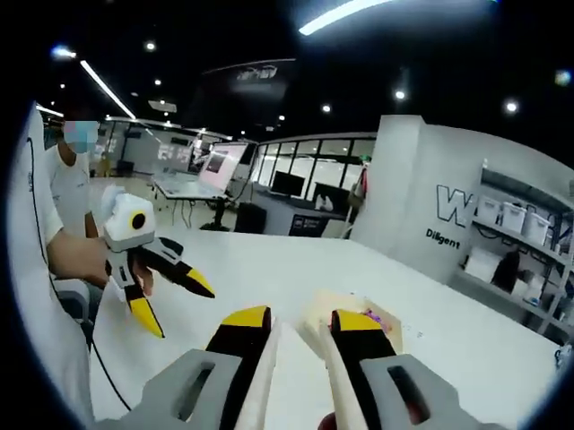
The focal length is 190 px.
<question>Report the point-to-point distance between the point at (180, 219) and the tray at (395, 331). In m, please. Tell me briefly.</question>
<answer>Somewhere around 3.37 metres.</answer>
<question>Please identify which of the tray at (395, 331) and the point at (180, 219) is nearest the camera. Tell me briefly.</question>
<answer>The tray at (395, 331), it seems.</answer>
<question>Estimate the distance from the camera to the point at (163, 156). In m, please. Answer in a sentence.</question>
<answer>Its depth is about 3.89 metres.</answer>
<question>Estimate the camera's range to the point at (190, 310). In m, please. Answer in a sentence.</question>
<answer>It's roughly 0.27 metres from the lens.</answer>
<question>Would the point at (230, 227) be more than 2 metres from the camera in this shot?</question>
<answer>yes</answer>
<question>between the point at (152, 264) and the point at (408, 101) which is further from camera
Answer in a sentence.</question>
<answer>The point at (408, 101) is deeper.</answer>
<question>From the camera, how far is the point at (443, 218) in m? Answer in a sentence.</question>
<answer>I'd estimate 2.14 metres.</answer>
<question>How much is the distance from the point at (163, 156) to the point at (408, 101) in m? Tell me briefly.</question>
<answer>roughly 5.57 metres</answer>
